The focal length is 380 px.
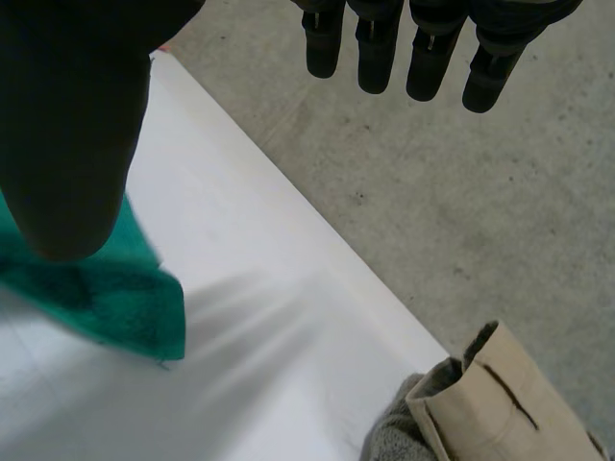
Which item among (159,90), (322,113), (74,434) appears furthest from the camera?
(322,113)

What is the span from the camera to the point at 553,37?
0.540 metres

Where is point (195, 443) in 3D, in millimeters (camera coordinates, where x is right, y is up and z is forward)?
(-59, -116, 202)

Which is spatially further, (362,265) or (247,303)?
(362,265)

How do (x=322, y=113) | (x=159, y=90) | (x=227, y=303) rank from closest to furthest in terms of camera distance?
(x=227, y=303), (x=159, y=90), (x=322, y=113)

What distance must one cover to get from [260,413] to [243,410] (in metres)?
0.014

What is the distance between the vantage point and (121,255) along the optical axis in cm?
25.6

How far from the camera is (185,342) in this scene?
24.8 centimetres

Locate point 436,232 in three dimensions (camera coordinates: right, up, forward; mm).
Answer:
(218, -9, 623)

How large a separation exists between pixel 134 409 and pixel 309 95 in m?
0.604

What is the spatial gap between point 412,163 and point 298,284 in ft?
1.079

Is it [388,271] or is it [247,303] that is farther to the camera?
[388,271]

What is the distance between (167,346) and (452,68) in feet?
1.905

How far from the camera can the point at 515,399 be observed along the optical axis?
9.73 inches

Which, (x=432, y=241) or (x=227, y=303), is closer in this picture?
(x=227, y=303)

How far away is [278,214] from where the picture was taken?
1.752 feet

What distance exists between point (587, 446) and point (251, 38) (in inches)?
29.56

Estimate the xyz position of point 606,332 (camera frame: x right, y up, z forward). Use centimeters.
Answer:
(44.0, -15.3, 54.5)

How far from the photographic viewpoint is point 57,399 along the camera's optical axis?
0.564ft

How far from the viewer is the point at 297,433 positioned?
0.842ft

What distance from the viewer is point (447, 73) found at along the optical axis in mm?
596

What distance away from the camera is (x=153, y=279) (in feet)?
0.838

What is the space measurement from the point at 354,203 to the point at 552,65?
356mm
